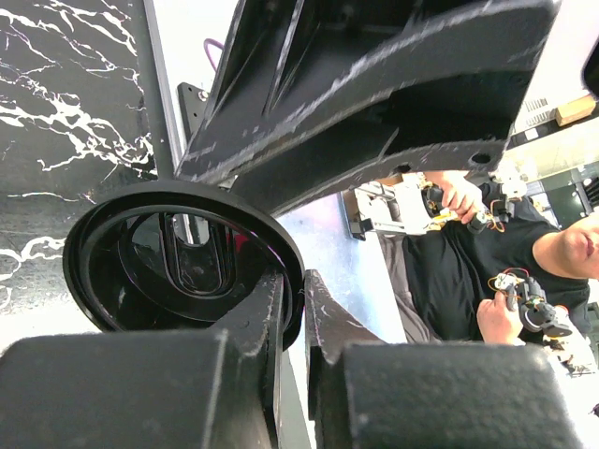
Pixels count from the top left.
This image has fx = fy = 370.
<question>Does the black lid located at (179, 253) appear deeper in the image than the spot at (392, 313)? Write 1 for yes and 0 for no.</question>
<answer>0</answer>
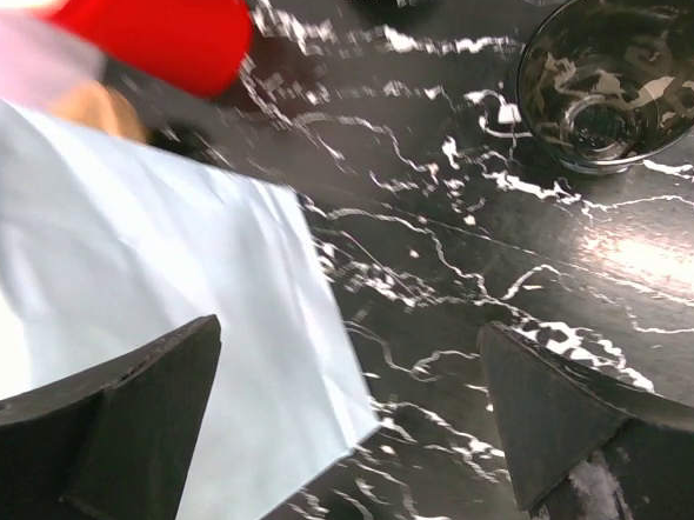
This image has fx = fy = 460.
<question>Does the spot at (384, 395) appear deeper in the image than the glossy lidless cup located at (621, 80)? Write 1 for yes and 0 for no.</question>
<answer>1</answer>
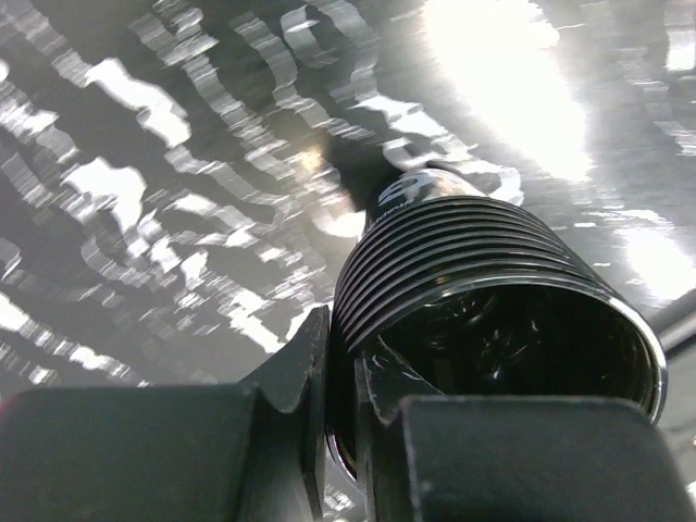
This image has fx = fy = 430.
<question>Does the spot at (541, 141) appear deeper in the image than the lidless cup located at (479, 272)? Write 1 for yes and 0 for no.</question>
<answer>1</answer>
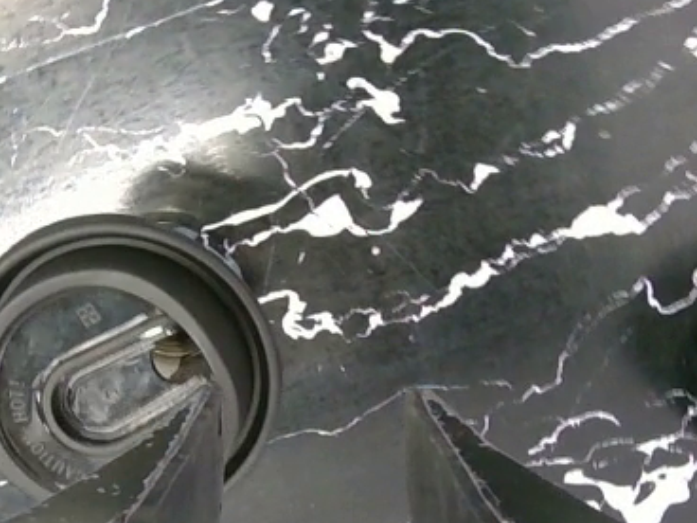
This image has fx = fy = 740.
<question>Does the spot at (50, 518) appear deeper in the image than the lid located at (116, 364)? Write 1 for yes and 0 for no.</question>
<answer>0</answer>
